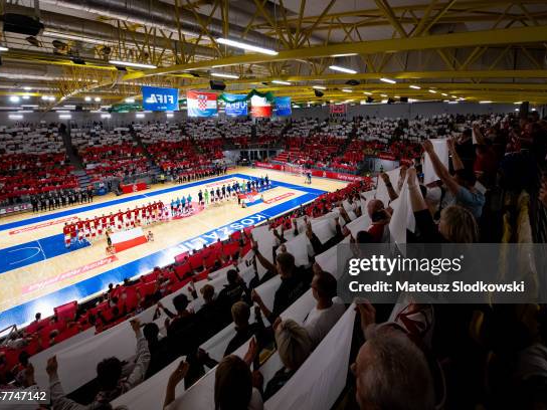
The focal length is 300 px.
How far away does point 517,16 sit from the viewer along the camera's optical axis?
624cm

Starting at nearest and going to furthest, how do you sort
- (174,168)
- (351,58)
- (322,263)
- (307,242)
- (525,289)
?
1. (525,289)
2. (322,263)
3. (307,242)
4. (351,58)
5. (174,168)

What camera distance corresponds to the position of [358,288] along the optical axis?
3.00 meters

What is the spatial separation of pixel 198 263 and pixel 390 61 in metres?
10.6

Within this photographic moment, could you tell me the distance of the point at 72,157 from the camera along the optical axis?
98.6 feet

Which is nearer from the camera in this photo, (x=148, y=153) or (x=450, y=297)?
(x=450, y=297)

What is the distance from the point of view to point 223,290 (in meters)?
4.70

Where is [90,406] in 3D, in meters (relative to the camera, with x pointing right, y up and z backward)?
(-1.66, -1.84, -2.80)

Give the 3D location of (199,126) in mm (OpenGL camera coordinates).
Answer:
(-10115, 10868, -41706)

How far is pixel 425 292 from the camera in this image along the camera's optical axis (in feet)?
7.79

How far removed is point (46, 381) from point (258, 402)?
13.8 ft

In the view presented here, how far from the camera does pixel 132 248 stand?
14.8m

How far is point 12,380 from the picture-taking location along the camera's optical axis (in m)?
5.32

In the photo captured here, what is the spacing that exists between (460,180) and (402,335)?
279 centimetres

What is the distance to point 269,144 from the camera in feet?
134

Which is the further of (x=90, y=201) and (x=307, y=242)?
(x=90, y=201)

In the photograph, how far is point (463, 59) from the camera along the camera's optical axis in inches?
400

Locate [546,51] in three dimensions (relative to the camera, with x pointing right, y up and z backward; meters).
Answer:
(8.28, 4.64, -8.88)

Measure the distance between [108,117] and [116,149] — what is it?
768 cm

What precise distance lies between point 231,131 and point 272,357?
141 ft

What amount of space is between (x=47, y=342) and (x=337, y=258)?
6.56 metres

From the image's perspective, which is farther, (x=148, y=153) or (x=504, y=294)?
(x=148, y=153)

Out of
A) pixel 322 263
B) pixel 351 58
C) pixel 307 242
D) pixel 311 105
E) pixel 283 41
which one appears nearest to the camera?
pixel 322 263
